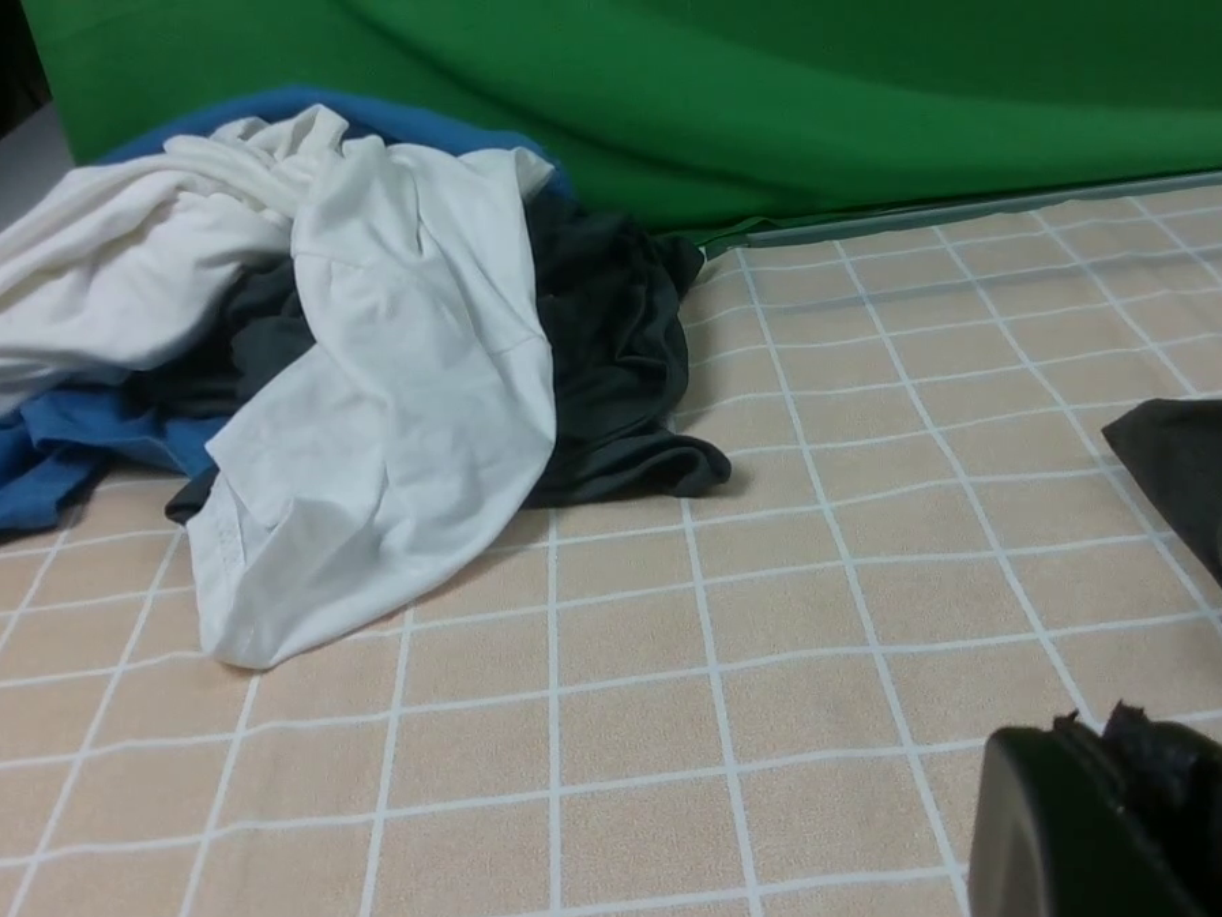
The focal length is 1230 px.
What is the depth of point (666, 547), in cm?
41.3
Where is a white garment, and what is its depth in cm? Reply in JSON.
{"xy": [383, 454], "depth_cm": 42.4}
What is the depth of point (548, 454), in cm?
44.2
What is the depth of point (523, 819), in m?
0.323
